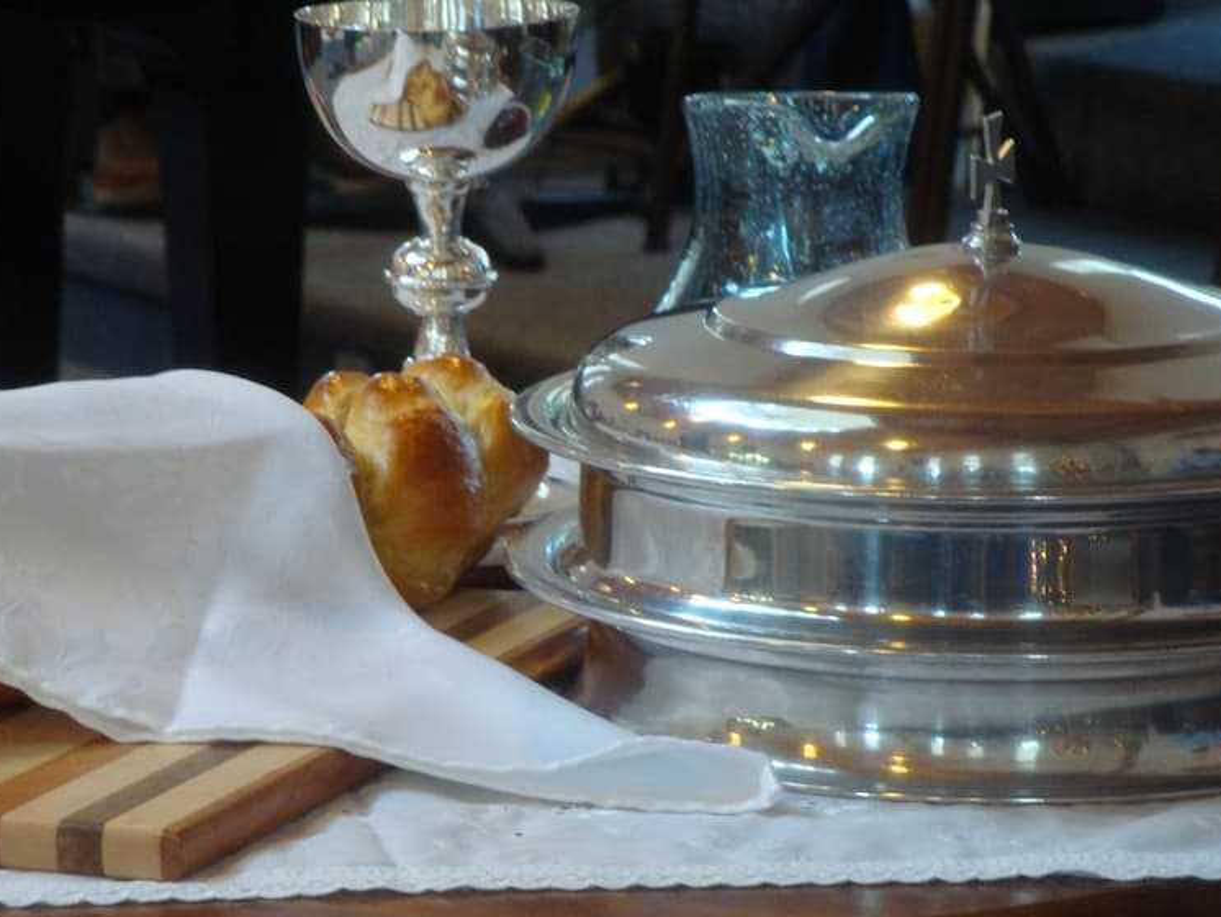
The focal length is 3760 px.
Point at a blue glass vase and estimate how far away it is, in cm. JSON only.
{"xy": [789, 187], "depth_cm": 174.4}
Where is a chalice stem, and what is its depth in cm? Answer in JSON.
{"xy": [441, 269], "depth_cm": 180.3}
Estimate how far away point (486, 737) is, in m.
1.35
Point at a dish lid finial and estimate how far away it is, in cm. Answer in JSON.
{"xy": [987, 190], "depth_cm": 140.3}
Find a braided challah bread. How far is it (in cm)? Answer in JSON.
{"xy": [431, 465], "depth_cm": 152.9}
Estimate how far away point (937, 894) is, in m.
1.24
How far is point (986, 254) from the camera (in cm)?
138.4
